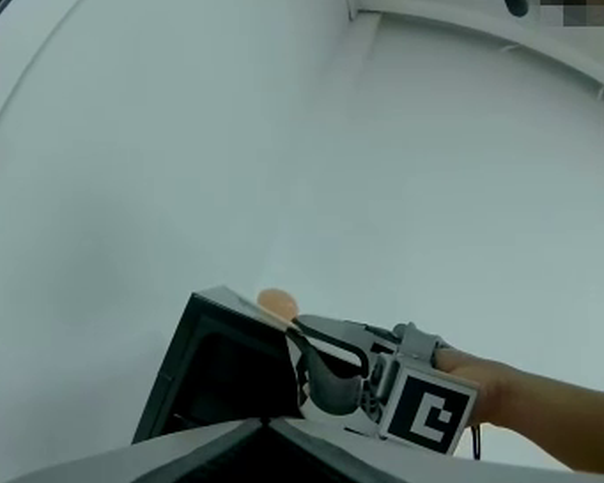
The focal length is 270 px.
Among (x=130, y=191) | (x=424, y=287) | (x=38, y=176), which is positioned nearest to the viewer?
(x=38, y=176)

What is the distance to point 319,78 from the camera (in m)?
1.275

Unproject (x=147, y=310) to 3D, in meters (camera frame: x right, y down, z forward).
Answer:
(-0.440, 0.190, 0.668)

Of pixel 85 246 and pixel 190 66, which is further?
pixel 190 66

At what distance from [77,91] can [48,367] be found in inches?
23.73

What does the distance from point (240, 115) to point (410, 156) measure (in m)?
0.718

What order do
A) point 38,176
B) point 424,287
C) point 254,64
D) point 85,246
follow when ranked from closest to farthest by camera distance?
point 38,176
point 85,246
point 254,64
point 424,287

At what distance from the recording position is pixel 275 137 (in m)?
1.060

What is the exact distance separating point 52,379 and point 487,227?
1501 millimetres

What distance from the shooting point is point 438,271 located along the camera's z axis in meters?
0.985

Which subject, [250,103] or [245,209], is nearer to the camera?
[250,103]

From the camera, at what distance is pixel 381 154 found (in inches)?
45.46

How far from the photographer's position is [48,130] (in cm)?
35.4

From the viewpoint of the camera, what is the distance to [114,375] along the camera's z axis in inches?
22.62

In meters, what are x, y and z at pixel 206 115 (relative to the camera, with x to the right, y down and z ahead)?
(-0.259, -0.365, 0.712)

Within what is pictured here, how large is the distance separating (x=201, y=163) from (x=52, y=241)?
451 mm

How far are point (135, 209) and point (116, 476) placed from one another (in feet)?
2.145

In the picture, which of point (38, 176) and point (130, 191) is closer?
point (38, 176)

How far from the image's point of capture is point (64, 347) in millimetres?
442

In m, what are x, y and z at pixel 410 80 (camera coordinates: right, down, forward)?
(0.543, -0.805, 1.248)

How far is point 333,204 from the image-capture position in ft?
3.690

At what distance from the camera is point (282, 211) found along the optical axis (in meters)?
1.144

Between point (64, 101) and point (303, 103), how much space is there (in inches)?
39.35
